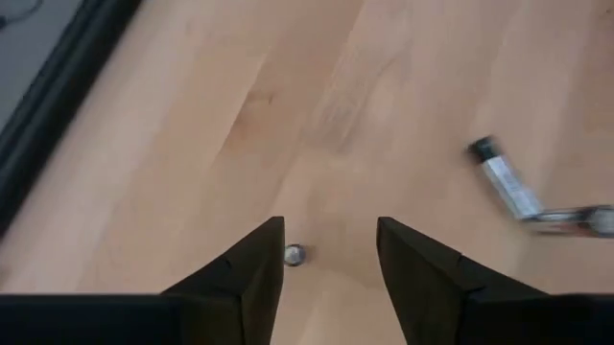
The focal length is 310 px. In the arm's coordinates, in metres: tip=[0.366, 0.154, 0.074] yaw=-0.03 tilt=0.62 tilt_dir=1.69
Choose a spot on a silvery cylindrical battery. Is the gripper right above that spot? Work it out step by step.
Silvery cylindrical battery: pixel (519, 197)
Where the gripper would land: (341, 241)
Gap right in the image ≈ 0.098 m
Gap up in the image ≈ 0.022 m
Image right, in the arm's axes = (cos(yaw), sin(yaw)) = (cos(-0.03), sin(-0.03)) = (1.000, -0.030)
Image up, in the arm's axes = (-sin(yaw), cos(yaw)) = (0.030, 1.000)
Move = gap right × image right + gap up × image up = 0.098 × (1.000, -0.030) + 0.022 × (0.030, 1.000) = (0.099, 0.019) m
New position = tip + move = (0.366, 0.154) + (0.099, 0.019) = (0.465, 0.173) m
Distance to move = √(0.099² + 0.019²) = 0.101 m
Lined up (within 0.02 m)? 0.101 ≥ 0.02, so no
